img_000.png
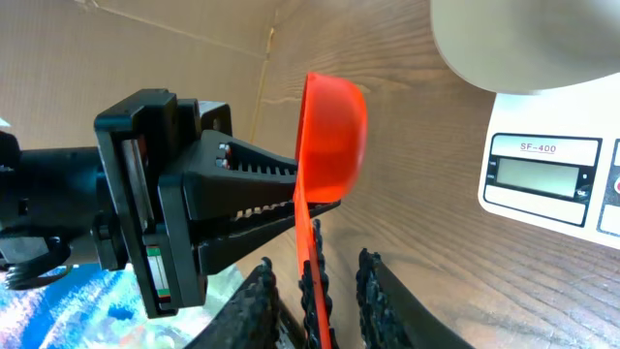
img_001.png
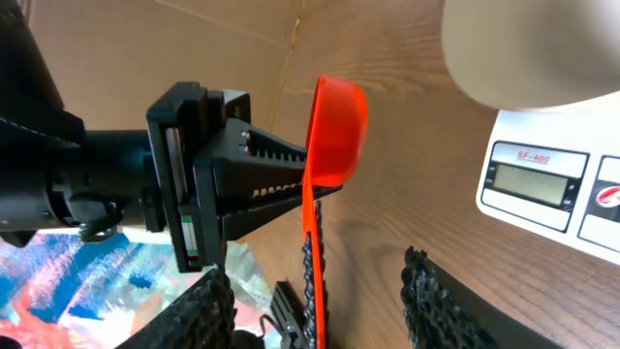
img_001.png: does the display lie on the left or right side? Right
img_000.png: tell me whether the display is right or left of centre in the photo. Right
